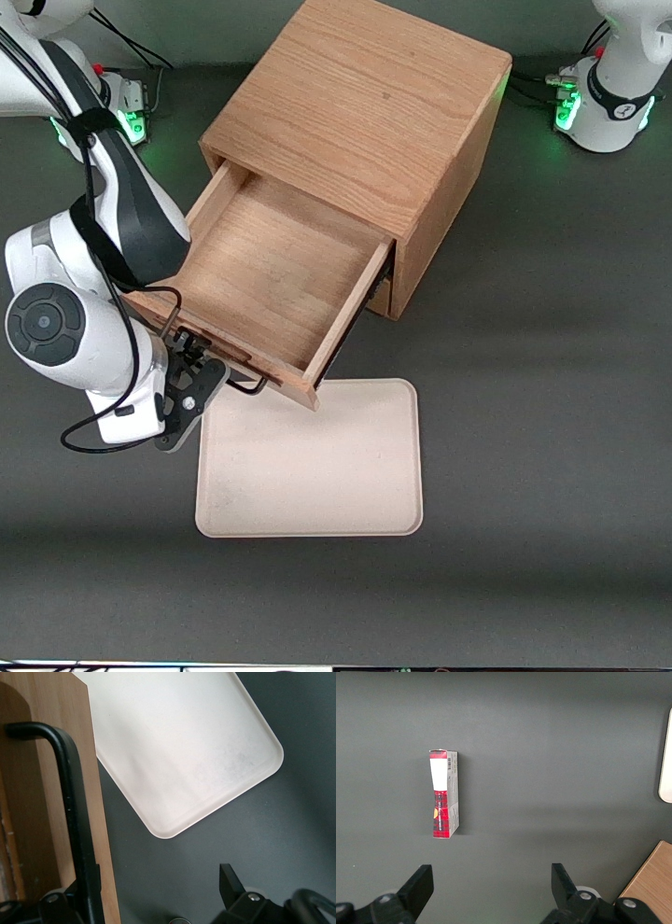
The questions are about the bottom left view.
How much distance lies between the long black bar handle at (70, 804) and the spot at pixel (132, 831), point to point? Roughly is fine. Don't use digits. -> Thirty centimetres
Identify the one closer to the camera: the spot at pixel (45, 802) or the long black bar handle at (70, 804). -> The long black bar handle at (70, 804)
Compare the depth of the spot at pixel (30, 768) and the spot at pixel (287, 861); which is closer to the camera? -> The spot at pixel (30, 768)
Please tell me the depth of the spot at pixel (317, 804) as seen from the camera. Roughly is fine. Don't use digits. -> Thirty-five centimetres
